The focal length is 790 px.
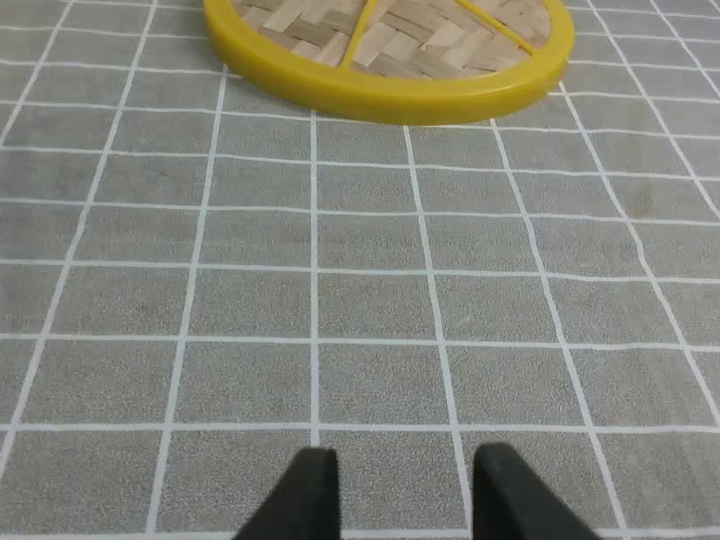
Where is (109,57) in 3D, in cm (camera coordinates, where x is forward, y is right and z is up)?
(43.7, -13.6, 11.5)

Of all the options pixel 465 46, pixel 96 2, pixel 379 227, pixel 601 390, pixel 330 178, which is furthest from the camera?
pixel 96 2

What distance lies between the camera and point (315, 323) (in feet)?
0.978

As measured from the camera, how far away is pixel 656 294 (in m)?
0.326

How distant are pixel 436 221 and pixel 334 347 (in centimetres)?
9.0

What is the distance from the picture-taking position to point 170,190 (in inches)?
13.91

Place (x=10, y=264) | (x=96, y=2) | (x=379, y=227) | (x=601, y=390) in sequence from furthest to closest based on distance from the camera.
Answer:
(x=96, y=2) > (x=379, y=227) > (x=10, y=264) > (x=601, y=390)

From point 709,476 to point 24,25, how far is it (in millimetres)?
418

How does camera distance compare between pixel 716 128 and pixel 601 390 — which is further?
pixel 716 128

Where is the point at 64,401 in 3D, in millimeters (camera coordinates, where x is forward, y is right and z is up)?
(262, -98, -44)

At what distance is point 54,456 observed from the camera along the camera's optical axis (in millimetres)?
246

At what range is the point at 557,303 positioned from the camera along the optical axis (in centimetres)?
31.7

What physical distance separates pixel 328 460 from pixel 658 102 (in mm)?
399

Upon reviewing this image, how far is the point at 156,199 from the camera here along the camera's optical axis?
0.347 metres

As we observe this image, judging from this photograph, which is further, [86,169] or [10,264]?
[86,169]

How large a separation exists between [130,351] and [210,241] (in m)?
0.066

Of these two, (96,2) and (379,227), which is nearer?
(379,227)

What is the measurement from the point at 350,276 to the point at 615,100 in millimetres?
218

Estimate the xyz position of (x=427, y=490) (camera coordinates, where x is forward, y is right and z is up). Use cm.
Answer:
(24.6, 2.1, -7.0)

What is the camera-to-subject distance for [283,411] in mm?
266

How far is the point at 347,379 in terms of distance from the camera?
0.279 m

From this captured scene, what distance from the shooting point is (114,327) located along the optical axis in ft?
0.947

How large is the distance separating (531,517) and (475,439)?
0.176m
